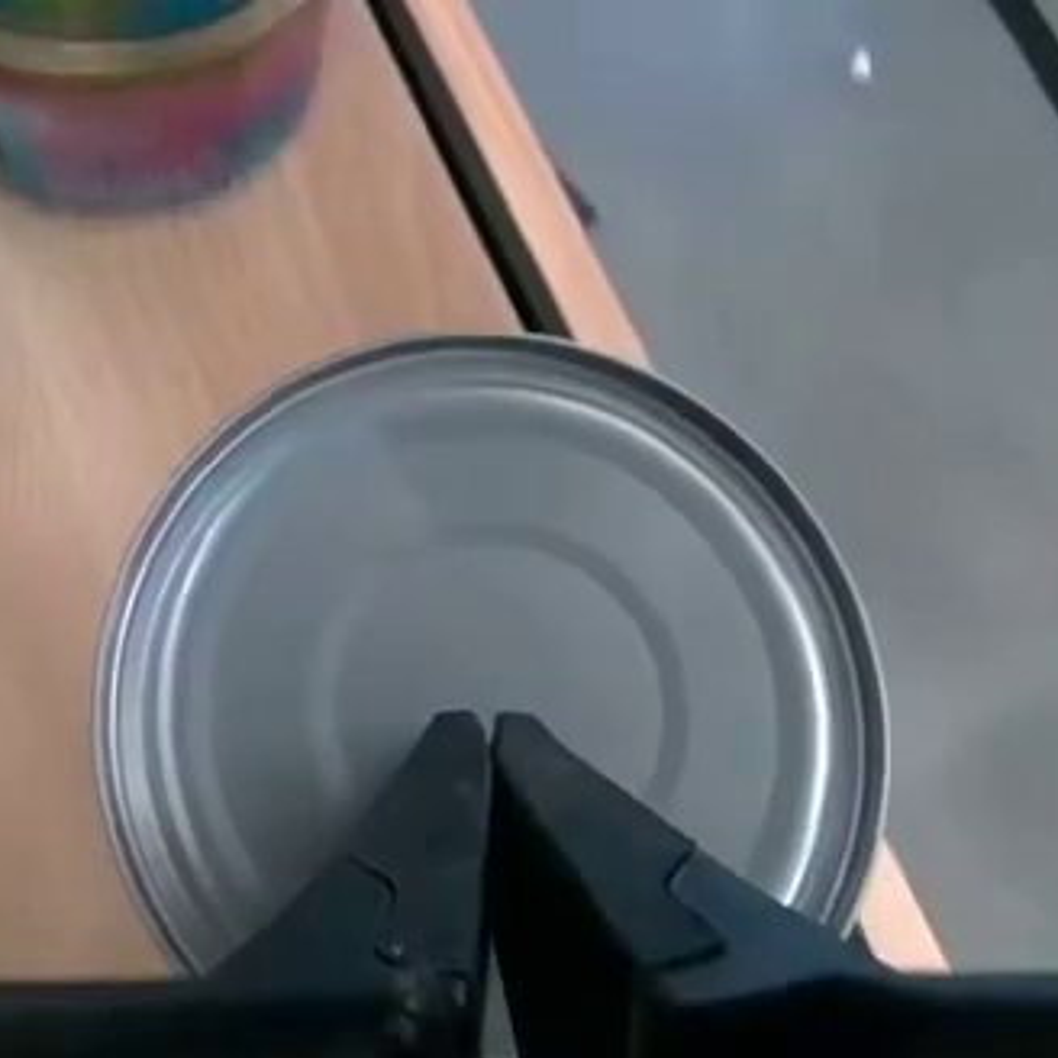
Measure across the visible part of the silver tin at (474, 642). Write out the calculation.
Physical size ≈ 8.6 cm
Edge pixels: (100, 669), (863, 615)
Size in the image = √((863 − 100)² + (669 − 615)²) = 765 px
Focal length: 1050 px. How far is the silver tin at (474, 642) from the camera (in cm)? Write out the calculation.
Depth = focal length × physical size / size in the image = 1050 × 8.6 / 765 = 11.8 cm
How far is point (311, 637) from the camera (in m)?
0.114
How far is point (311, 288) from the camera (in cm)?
18.8
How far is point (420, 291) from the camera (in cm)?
19.0
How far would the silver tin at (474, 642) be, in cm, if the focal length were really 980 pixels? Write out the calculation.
Depth = focal length × physical size / size in the image = 980 × 8.6 / 765 = 11.0 cm
